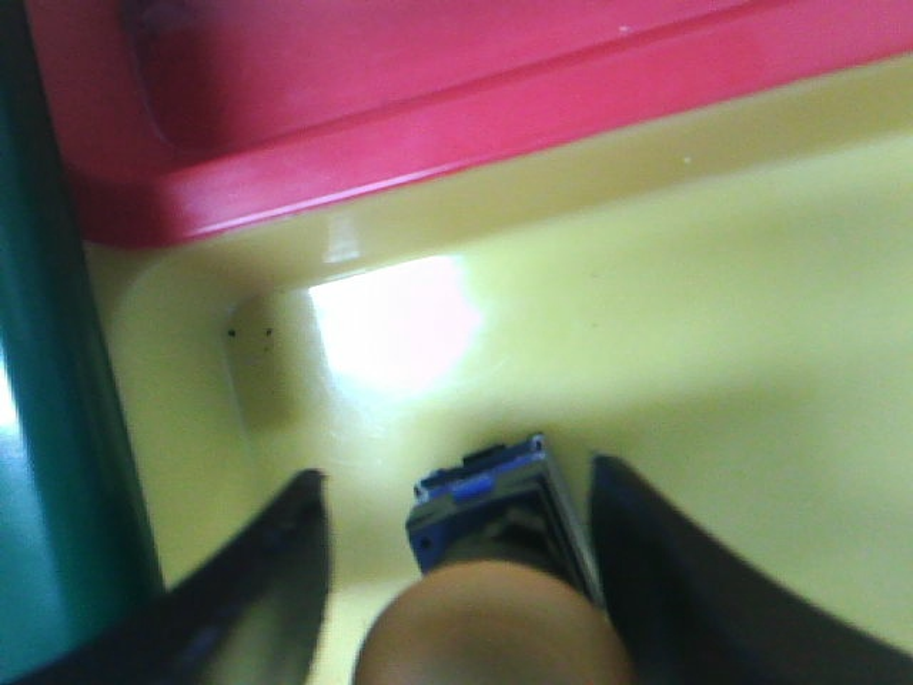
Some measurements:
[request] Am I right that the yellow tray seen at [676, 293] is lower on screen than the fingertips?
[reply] No.
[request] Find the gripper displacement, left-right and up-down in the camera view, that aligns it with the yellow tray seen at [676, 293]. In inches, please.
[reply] Move 2.0in to the right and 0.8in up to align with the yellow tray seen at [676, 293].
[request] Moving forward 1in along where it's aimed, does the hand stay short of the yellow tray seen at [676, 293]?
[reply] yes
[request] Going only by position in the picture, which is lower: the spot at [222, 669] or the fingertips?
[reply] In the picture, the spot at [222, 669] appears lower than the fingertips.
